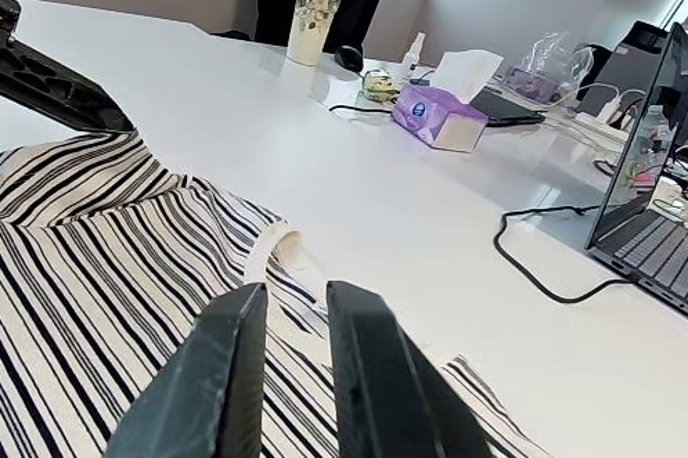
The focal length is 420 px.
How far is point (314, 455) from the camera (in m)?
0.207
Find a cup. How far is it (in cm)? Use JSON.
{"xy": [313, 14], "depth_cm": 81.4}
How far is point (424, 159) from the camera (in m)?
0.619
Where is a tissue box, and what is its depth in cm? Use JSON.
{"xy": [450, 118], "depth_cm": 65.7}
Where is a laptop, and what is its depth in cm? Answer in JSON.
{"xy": [680, 244], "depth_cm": 61.4}
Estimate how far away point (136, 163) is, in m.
0.296
